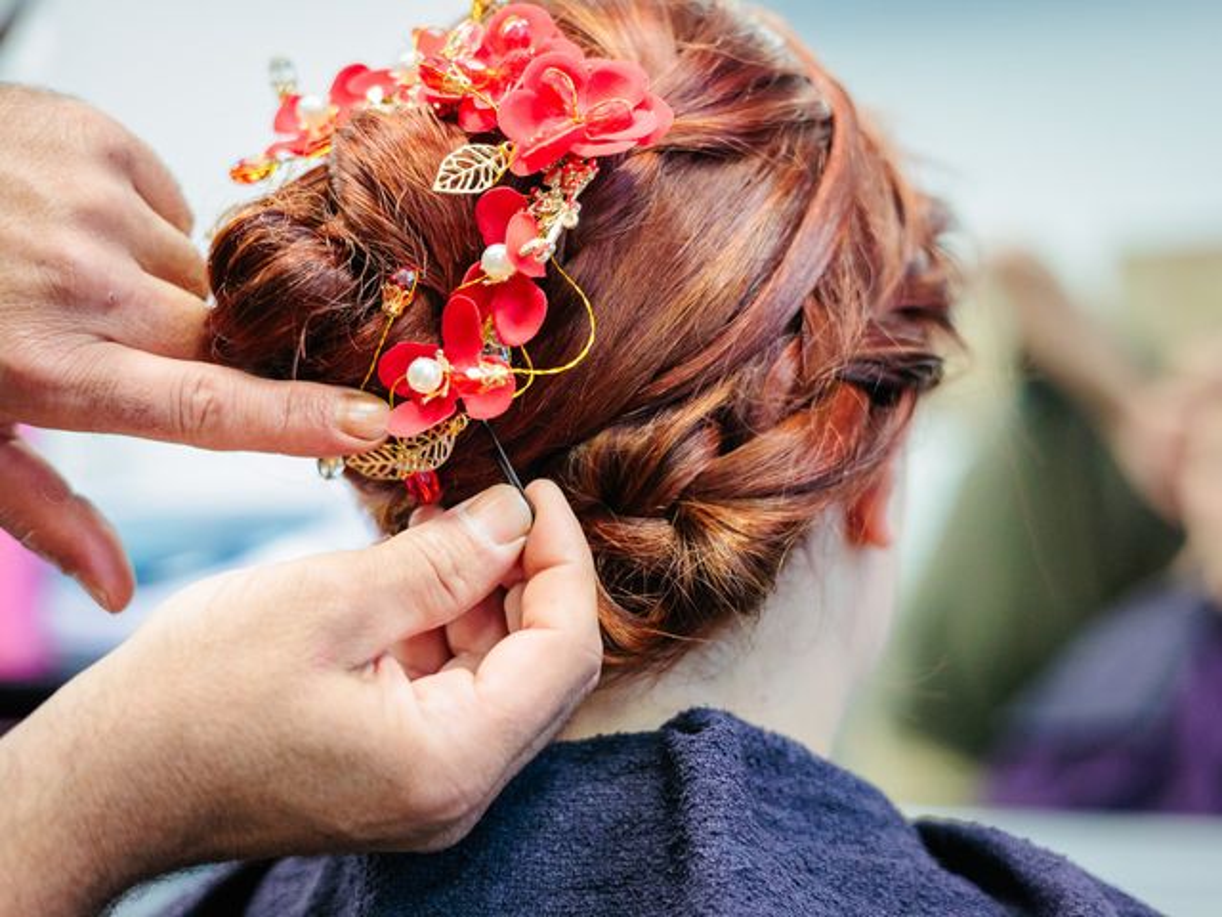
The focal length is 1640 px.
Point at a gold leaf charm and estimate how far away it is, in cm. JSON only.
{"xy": [409, 453], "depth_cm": 39.4}
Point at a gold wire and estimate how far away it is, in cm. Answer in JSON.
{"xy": [589, 341], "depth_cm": 38.5}
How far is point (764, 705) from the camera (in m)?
0.425
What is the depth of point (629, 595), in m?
0.402
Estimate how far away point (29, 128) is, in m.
0.412
